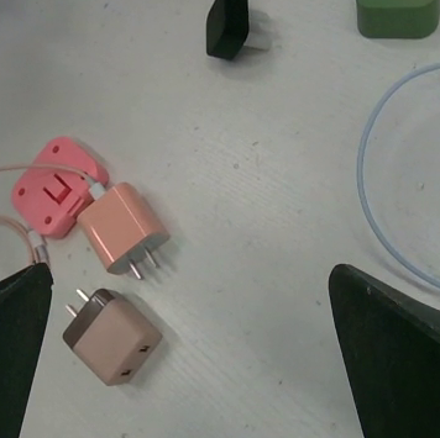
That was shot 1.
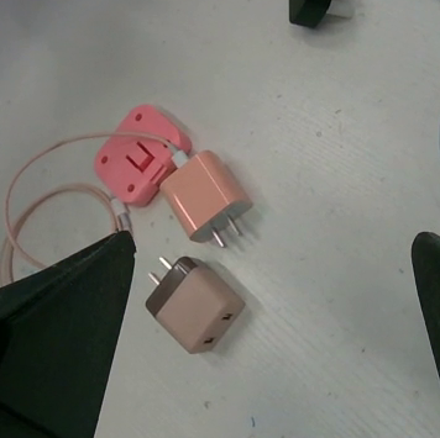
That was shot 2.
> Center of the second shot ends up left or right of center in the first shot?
left
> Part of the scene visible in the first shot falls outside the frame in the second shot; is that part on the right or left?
right
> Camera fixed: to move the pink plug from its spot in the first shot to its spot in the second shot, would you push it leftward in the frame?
no
